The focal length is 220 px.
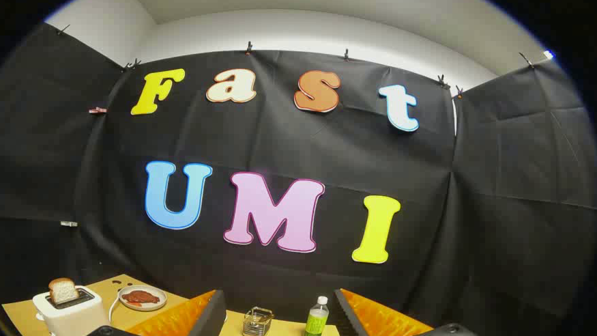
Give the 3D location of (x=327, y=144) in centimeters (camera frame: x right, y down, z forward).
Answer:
(11.1, -10.4, 84.3)

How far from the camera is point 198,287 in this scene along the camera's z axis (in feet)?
2.399

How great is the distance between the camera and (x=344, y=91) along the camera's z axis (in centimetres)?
89.7

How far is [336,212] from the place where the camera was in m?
0.788

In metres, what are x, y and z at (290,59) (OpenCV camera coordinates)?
(-0.028, -0.597, 0.945)

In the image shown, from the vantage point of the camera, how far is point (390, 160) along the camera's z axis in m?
0.829

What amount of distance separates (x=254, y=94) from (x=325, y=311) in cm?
95.4

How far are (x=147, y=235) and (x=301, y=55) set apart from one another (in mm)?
1185

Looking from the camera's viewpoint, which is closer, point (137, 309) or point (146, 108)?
point (137, 309)

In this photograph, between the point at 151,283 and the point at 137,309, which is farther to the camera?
the point at 151,283

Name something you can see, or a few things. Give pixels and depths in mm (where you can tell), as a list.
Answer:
- green label (316, 320): 500 mm
- small wire holder (257, 323)
- white toaster (69, 317)

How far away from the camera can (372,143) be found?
0.844 meters

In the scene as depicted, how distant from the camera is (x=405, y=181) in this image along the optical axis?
811 millimetres

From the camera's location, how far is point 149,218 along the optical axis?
79.7cm

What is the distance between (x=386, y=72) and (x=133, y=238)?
1.480 metres

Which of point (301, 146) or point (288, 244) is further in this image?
point (301, 146)

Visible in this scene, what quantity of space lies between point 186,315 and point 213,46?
1376 millimetres

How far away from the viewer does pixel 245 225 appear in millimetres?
782
